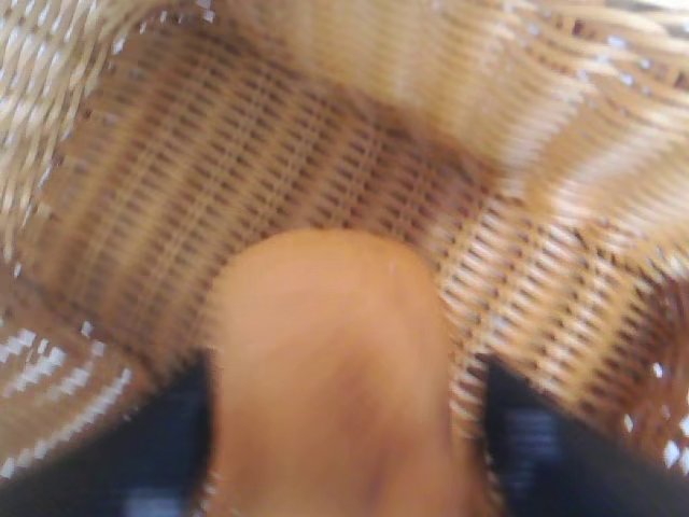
Estimate the camera's range to the spot at pixel column 590, row 449. I need it in inches. Round it. Number only. 4
Find the depth of the spot at pixel column 592, row 492. I need it in inches. Round it. Number only. 4
How far from the camera would you say the spot at pixel column 606, row 452 is? I need it in inches. Round it. Number only. 4
